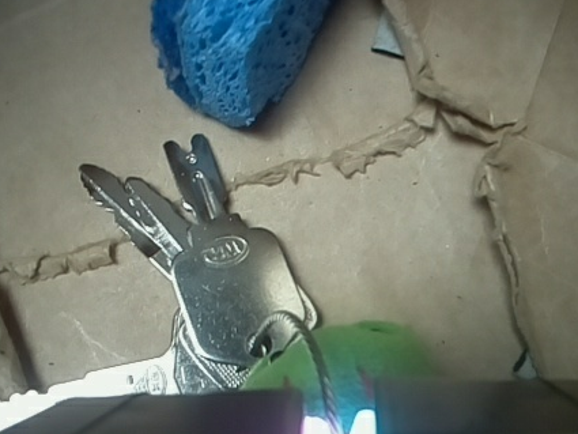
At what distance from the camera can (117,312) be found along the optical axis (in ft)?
0.312

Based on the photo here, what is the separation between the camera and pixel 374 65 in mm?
103

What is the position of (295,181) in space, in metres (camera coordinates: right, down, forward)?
(0.001, -0.008, 0.100)

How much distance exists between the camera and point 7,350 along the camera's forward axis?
0.292 feet

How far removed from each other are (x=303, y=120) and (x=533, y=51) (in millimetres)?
54

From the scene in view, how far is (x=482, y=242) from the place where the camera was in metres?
0.094

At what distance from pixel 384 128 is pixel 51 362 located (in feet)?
0.287

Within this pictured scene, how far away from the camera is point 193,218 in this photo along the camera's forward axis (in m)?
0.098

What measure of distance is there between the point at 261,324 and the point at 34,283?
0.165 ft

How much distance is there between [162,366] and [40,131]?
0.200ft

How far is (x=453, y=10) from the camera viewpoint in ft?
0.333

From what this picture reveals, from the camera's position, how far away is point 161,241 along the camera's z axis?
98 millimetres

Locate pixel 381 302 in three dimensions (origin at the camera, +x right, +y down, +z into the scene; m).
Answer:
(0.020, 0.018, 0.093)

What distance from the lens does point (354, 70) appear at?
10.3 centimetres

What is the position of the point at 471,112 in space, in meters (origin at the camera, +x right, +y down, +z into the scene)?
(0.038, -0.022, 0.093)

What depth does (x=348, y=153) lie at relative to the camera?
9.9 centimetres

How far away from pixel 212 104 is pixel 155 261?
3.5 centimetres

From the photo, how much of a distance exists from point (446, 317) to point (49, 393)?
0.274ft
